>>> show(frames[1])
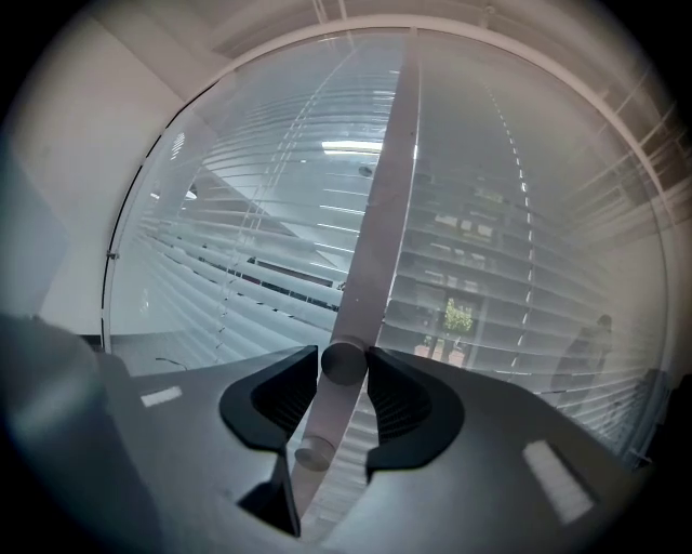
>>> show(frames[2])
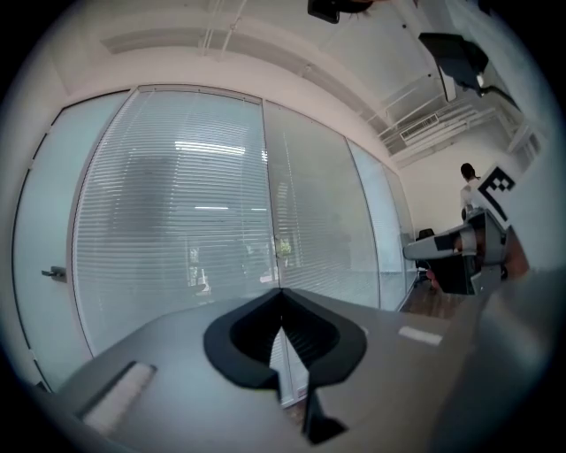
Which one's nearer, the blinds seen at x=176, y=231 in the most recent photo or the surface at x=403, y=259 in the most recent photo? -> blinds seen at x=176, y=231 in the most recent photo
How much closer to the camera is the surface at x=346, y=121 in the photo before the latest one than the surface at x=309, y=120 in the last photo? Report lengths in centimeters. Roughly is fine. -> 88
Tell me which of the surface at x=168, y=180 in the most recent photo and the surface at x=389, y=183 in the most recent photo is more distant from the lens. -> surface at x=389, y=183 in the most recent photo
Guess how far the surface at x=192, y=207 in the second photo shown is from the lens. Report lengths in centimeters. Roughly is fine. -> 51
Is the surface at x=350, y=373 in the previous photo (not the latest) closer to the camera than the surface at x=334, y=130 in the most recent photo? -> yes
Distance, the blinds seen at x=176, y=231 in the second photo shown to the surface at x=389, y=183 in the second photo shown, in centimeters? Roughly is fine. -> 246
